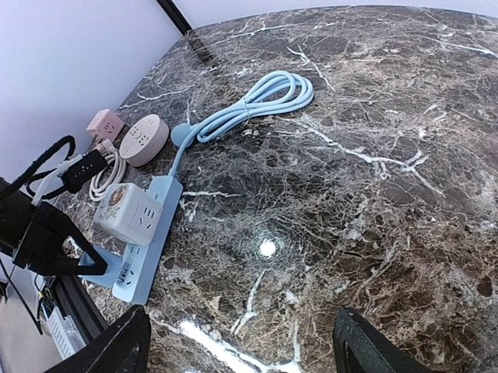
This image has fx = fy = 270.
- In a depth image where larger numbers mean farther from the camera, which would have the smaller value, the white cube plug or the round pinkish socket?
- the white cube plug
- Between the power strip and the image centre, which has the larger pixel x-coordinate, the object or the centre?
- the centre
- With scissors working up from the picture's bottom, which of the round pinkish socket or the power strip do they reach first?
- the power strip
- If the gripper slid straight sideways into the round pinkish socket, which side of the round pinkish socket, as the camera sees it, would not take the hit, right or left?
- left
